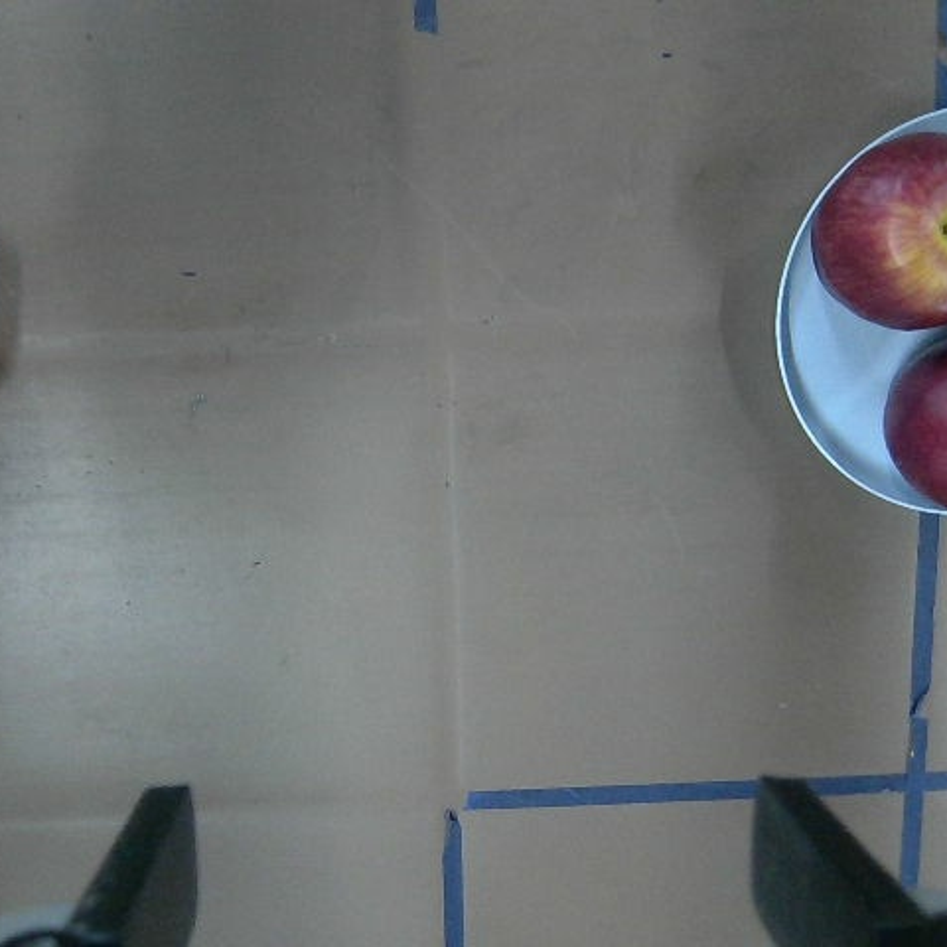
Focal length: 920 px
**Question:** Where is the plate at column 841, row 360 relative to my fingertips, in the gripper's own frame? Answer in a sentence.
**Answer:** Using the gripper's own axes, the move from the fingertips to the plate at column 841, row 360 is 19.2 cm to the right, 8.0 cm up and 27.8 cm forward.

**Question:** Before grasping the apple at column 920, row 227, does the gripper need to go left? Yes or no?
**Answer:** No.

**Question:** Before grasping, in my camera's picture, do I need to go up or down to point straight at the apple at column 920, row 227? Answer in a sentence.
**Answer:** To line up on the apple at column 920, row 227, the camera view shows the gripper should go up.

